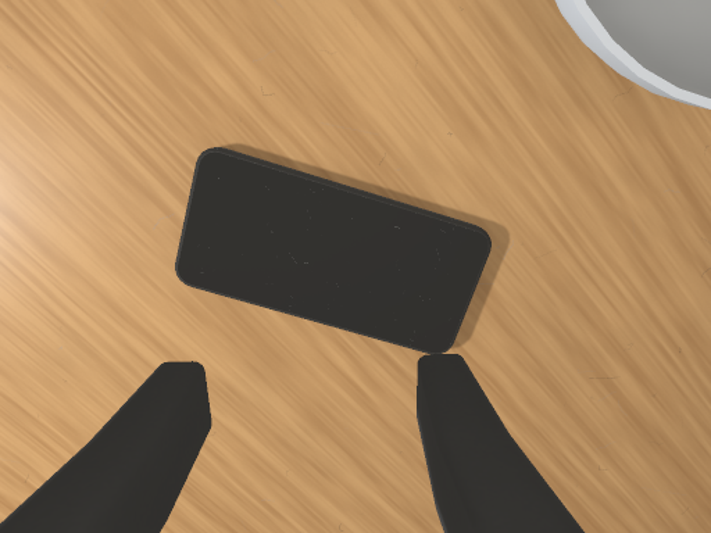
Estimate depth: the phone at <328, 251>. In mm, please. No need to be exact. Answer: 243mm
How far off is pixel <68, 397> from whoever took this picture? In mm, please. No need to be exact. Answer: 277mm
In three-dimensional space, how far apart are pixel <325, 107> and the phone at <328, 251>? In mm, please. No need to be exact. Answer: 68mm
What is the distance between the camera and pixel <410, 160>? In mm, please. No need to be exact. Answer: 238mm
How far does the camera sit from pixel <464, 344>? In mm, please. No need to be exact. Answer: 266mm
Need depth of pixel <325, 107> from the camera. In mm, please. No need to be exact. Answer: 231mm
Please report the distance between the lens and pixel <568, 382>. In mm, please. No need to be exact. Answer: 273mm
